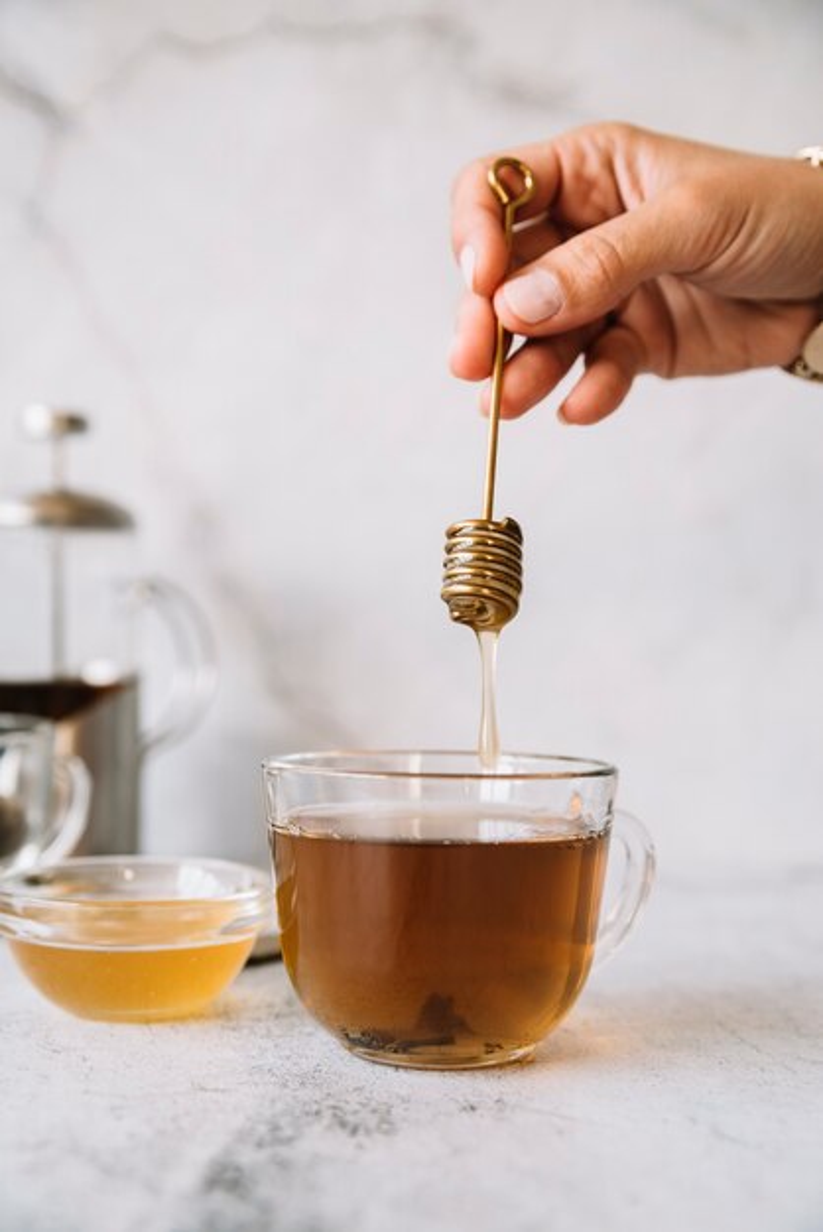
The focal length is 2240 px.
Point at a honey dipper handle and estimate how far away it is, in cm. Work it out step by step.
Pixel: (503, 335)
Opposite edges: (487, 520), (514, 158)
Span in the image = √((514 − 487)² + (520 − 158)²) = 363 px
Physical span ≈ 12.0 cm
Distance from the camera = focal length × physical span / span in the image = 2240 × 12.0 / 363 = 74.0 cm
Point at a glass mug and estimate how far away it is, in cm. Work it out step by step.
Pixel: (445, 898)
Opposite edges: (280, 898), (646, 894)
Span in the image = √((646 − 280)² + (898 − 894)²) = 366 px
Physical span ≈ 10.3 cm
Distance from the camera = focal length × physical span / span in the image = 2240 × 10.3 / 366 = 63.0 cm
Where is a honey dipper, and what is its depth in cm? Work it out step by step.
Pixel: (485, 536)
Opposite edges: (477, 630), (512, 158)
Span in the image = √((512 − 477)² + (630 − 158)²) = 473 px
Physical span ≈ 13.9 cm
Distance from the camera = focal length × physical span / span in the image = 2240 × 13.9 / 473 = 65.8 cm
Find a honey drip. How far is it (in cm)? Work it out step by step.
Pixel: (489, 701)
Opposite edges: (489, 632), (489, 770)
Span in the image = 770 − 632 = 138 px
Physical span ≈ 4.2 cm
Distance from the camera = focal length × physical span / span in the image = 2240 × 4.2 / 138 = 68.2 cm
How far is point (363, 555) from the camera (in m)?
1.031
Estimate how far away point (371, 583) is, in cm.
103.2
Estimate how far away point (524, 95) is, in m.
1.010
